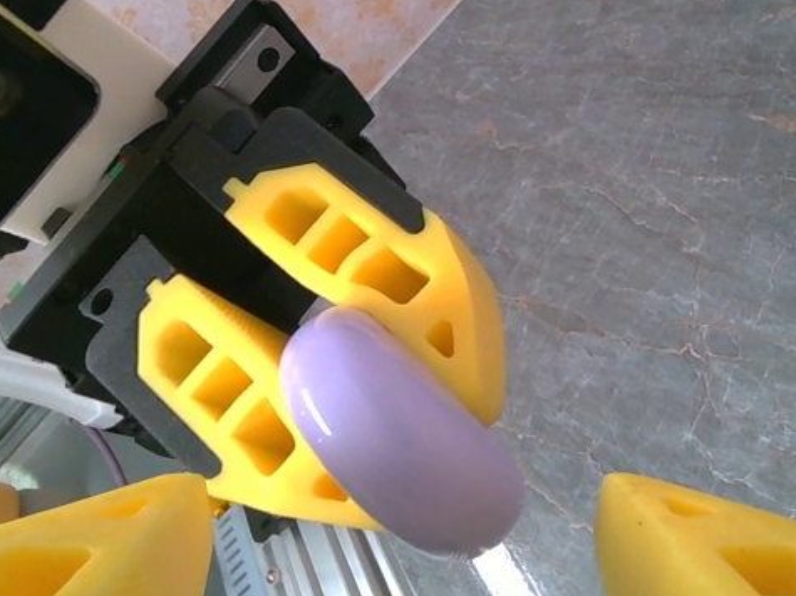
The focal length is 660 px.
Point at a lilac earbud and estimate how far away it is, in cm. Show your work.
Position in the image: (381, 421)
Opposite edges: (293, 336), (498, 541)
Apparent span = √((498 − 293)² + (541 − 336)²) = 290 px
Physical span ≈ 4.7 cm
Depth = focal length × physical span ÷ apparent span = 660 × 4.7 ÷ 290 = 10.7 cm
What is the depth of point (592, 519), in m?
0.389
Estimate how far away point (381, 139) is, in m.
0.678
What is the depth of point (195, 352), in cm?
13.0
